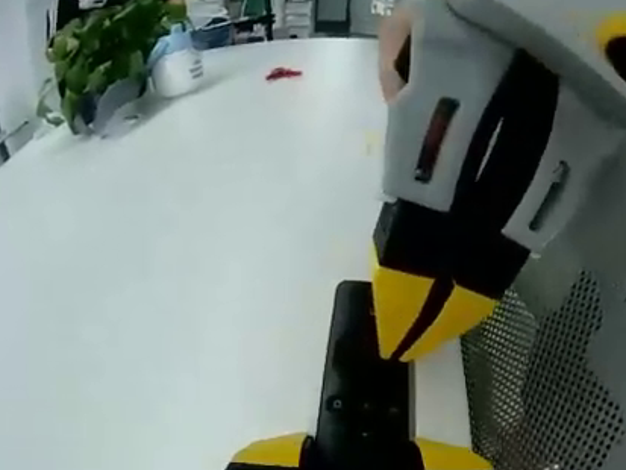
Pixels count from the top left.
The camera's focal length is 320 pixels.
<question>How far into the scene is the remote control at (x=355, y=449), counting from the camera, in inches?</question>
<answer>3.7 in</answer>
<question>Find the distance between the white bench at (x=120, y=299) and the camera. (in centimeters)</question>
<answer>18.9 cm</answer>
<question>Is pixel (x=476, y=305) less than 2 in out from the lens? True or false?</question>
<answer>False</answer>
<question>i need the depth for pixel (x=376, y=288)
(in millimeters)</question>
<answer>106 mm</answer>
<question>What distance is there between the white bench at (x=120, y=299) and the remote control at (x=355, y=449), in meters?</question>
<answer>0.180 m</answer>
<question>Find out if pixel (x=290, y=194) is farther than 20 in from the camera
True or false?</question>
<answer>False</answer>
